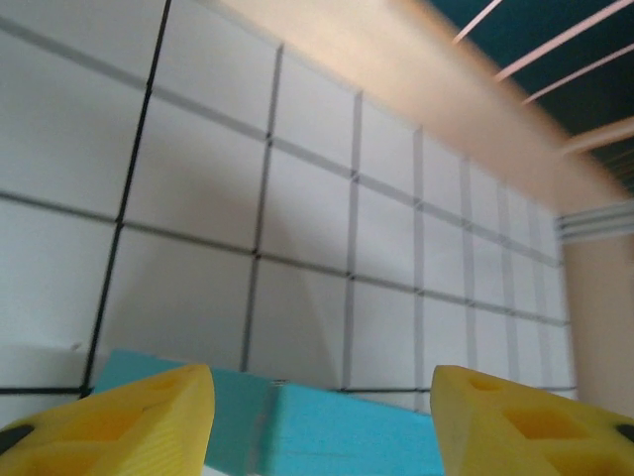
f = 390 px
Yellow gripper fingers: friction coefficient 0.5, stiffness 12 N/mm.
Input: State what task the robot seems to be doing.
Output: Reaching for or handling a teal block-like object.
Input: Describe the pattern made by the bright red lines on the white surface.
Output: A grid, but the lines are dark, not red.
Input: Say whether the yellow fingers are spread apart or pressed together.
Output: The yellow fingers are spread apart, with a gap between them.
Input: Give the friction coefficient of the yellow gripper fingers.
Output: The yellow gripper fingers have a friction coefficient of 0.5.
Input: Which of the spot at [443, 199] or the spot near [396, 59] is the shorter distance from the camera?
Output: the spot near [396, 59]
